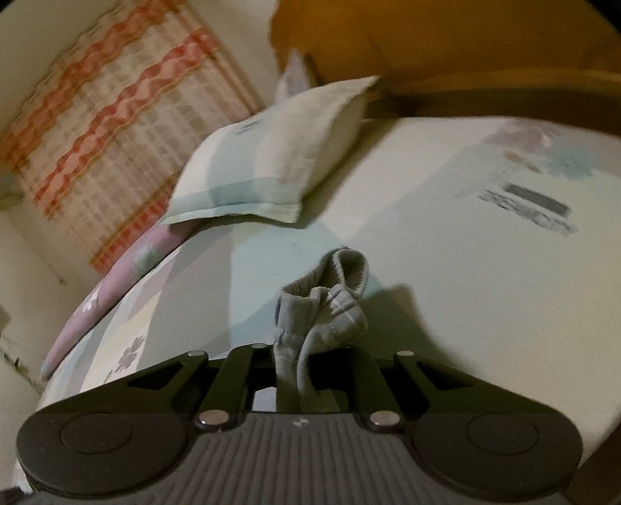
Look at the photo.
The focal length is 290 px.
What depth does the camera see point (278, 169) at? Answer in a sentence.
Its depth is about 0.46 m.
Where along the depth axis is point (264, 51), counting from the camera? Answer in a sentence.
It's 1.96 m away.
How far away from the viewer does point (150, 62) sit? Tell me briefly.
About 1.78 m from the camera.
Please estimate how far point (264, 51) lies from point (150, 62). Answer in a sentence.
They're about 1.01 m apart.
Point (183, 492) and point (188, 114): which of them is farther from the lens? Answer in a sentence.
Point (188, 114) is the more distant one.
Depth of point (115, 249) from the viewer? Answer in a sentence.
Its depth is about 2.39 m.
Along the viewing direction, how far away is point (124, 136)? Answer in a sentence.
It's roughly 2.00 m from the lens.
